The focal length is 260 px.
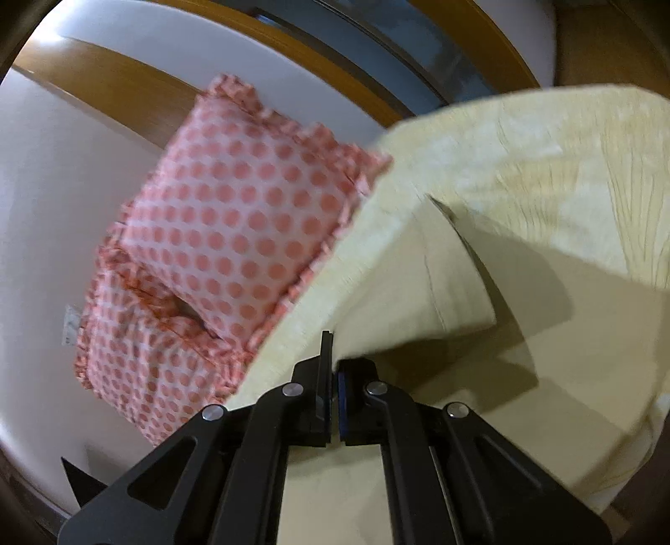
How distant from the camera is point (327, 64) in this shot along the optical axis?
497 millimetres

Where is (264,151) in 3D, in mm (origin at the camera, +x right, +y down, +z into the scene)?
(-111, -196, 372)

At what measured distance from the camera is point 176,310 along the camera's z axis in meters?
0.523

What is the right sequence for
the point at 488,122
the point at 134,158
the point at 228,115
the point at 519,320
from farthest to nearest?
the point at 134,158, the point at 228,115, the point at 488,122, the point at 519,320

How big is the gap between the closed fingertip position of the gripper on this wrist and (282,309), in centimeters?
29.9

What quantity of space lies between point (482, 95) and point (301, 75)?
1098mm

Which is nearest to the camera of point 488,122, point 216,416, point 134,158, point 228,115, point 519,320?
point 216,416

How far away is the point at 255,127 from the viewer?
384 millimetres

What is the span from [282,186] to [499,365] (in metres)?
0.360

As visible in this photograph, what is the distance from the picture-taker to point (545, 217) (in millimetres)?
114

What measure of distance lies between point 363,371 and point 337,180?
14.08 inches

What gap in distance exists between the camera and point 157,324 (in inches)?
18.18

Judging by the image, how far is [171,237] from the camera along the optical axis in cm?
38.3

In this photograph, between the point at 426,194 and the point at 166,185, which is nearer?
the point at 426,194

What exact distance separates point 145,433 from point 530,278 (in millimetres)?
848

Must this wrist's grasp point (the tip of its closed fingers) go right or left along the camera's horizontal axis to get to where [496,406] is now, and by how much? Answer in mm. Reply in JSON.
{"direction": "right", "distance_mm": 75}

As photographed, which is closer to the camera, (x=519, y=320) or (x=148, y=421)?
(x=519, y=320)

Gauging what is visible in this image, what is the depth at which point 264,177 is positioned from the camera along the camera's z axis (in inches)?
14.61

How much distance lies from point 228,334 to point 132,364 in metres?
0.302

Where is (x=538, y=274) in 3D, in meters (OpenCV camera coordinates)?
(0.109, 0.000, 0.107)

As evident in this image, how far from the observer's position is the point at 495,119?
0.634 feet

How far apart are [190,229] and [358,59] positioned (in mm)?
1950

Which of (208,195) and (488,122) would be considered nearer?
(488,122)

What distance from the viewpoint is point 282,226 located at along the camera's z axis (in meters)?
0.379

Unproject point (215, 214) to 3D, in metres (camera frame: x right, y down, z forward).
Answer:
(-0.189, -0.094, 0.375)

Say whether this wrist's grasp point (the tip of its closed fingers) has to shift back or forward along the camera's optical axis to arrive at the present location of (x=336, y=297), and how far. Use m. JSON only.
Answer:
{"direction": "forward", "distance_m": 0.154}

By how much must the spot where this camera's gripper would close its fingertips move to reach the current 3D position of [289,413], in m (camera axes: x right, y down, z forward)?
(-0.015, 0.006, -0.058)
